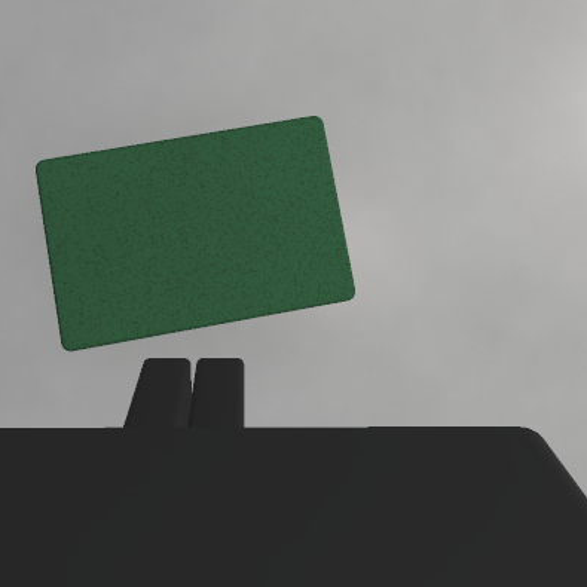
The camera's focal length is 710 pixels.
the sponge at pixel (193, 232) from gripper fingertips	11.7 cm
